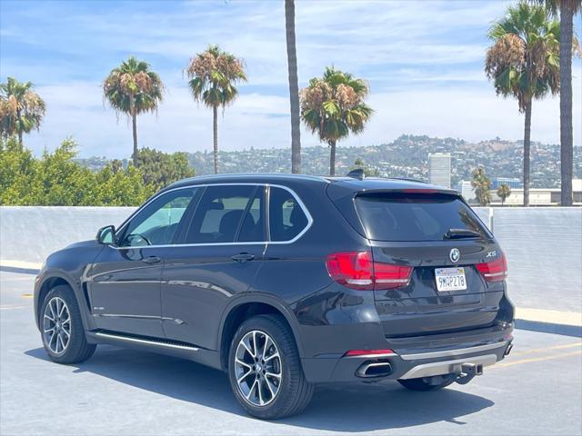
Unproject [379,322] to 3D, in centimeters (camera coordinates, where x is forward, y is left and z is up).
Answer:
(638, -62, -74)

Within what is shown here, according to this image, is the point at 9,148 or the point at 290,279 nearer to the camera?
the point at 290,279

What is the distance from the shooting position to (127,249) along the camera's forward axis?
846cm

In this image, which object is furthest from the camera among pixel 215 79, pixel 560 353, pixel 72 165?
pixel 215 79

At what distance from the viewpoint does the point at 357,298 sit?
640 centimetres

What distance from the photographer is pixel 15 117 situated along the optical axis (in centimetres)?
5991

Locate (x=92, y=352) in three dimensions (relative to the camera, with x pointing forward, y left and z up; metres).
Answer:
(9.15, 2.01, -1.36)

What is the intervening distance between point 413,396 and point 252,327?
5.89 ft

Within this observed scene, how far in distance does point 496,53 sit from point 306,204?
38426 mm

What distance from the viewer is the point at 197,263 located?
7.55m

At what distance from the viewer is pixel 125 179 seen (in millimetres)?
35156

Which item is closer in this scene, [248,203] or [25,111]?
[248,203]

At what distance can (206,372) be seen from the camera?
889cm

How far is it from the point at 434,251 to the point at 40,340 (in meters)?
5.87

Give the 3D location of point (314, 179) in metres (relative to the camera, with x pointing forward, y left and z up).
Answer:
(7.21, -0.18, 0.31)

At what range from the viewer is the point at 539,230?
13008 millimetres

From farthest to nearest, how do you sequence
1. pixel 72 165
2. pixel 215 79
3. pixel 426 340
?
pixel 215 79
pixel 72 165
pixel 426 340

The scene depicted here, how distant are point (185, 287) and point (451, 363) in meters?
2.34

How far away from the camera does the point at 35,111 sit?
200ft

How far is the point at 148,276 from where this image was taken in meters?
8.07

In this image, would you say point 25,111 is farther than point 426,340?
Yes

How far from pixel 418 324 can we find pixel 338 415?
1.16 metres

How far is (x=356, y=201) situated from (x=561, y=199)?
21208 mm
